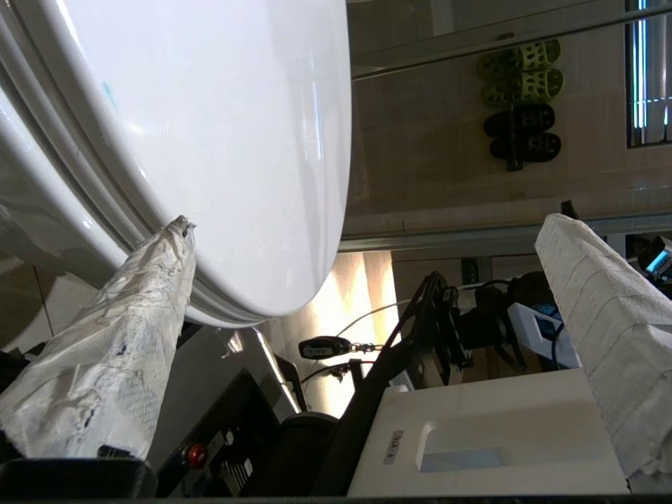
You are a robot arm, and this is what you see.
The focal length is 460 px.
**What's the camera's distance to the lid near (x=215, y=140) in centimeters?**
About 23.4 cm.

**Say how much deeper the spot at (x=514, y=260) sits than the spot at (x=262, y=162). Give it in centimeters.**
Depth difference is 97.1 cm.

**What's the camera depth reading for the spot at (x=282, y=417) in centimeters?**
66.0 cm or so.

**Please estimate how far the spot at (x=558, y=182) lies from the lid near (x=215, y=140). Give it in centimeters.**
152.6 cm

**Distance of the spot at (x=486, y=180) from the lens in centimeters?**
Around 161.1 cm.

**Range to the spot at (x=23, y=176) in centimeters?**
Looks like 17.9 cm.

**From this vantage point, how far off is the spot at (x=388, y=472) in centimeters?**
Somewhere near 36.3 cm.

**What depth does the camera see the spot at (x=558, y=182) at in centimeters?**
About 151.9 cm.

